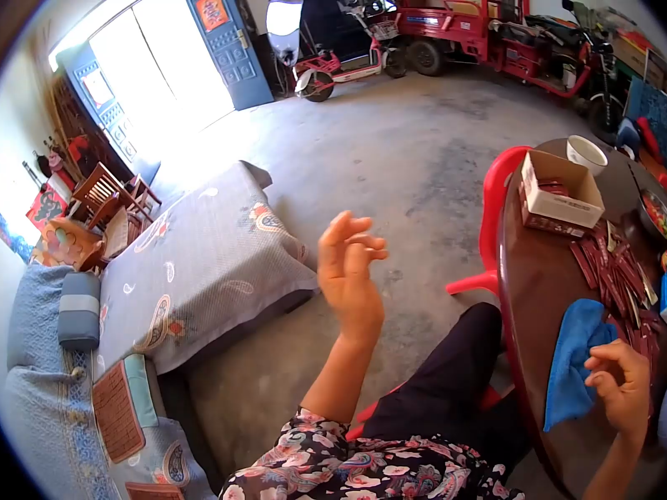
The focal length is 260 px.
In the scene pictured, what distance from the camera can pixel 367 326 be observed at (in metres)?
0.26

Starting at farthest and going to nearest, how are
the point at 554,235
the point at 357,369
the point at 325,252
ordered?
the point at 554,235
the point at 357,369
the point at 325,252

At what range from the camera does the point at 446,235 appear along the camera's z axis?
3.678 feet

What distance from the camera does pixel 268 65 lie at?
220.8 centimetres

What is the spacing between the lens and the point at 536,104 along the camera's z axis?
1.55 metres

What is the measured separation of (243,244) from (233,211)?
212 mm

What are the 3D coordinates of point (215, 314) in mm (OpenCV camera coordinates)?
(-473, 253, 913)

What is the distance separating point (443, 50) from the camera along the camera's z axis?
1.78 metres

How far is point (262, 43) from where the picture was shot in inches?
75.17

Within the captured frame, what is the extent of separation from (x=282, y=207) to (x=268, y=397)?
3.383 ft

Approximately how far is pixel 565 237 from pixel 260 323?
1235 mm

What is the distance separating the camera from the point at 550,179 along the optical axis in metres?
0.39

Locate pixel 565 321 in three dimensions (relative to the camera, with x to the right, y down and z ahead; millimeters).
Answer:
(392, 121, 285)

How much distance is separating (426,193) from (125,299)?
1745 mm

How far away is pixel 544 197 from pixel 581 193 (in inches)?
6.91

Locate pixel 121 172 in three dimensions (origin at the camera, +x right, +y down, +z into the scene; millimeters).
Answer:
(-2149, -777, 1802)

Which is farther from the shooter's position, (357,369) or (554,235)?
(554,235)

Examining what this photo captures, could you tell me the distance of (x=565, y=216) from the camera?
1.106 feet

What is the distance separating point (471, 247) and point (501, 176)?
579 mm

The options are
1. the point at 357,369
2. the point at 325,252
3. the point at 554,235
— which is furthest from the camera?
the point at 554,235

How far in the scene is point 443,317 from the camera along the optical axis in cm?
89.7
